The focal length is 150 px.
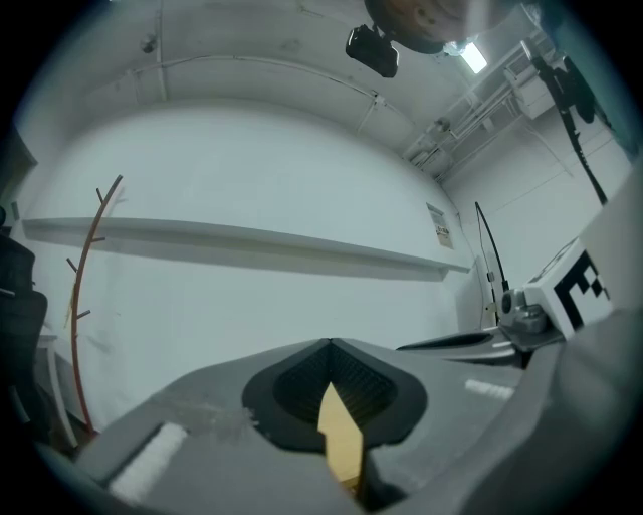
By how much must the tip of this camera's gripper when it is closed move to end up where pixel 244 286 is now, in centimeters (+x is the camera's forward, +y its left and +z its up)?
(61.7, 41.6, -8.1)

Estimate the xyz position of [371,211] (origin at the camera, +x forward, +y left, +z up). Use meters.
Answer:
(1.031, -0.341, 0.347)

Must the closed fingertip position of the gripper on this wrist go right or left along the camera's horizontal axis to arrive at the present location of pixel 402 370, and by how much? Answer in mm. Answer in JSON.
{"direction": "right", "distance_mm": 31}

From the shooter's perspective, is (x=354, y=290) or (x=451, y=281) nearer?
(x=354, y=290)

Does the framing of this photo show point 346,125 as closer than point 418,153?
Yes

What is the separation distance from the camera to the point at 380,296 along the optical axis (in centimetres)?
101.9

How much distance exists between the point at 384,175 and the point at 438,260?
950mm

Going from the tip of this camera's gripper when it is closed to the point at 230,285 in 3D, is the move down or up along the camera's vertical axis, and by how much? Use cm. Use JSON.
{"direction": "down", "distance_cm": 7.4}

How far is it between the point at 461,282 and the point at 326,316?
1652 mm

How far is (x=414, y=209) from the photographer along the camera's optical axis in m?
1.306

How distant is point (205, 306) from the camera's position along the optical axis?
2.039ft

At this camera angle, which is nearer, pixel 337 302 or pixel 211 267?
pixel 211 267

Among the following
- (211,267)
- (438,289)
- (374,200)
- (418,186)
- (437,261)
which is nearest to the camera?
(211,267)

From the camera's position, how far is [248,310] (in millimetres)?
699

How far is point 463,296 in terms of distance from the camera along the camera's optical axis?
1309 mm

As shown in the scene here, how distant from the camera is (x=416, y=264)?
1254 millimetres

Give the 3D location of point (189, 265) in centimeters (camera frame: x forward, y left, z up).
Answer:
(64.3, 70.2, -2.5)

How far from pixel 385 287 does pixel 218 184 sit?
49.23 inches

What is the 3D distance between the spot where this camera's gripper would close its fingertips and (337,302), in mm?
806

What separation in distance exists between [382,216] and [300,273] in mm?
719

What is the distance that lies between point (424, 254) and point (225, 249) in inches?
56.12

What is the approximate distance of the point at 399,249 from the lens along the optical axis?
3.323ft

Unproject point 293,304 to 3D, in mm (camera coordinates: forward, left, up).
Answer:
(793, 160, -238)

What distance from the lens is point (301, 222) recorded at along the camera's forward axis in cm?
78.9

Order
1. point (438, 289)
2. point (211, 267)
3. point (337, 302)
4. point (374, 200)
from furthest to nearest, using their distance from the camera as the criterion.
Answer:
point (438, 289)
point (374, 200)
point (337, 302)
point (211, 267)

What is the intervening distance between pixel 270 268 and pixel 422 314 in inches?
49.39

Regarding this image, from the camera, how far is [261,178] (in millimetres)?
789
